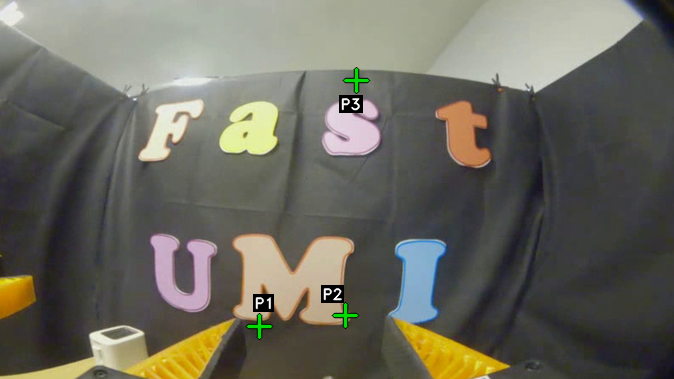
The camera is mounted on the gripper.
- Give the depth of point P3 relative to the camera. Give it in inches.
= 43.5
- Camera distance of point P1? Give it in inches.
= 29.9
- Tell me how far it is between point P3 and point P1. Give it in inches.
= 45.5
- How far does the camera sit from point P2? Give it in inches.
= 30.1
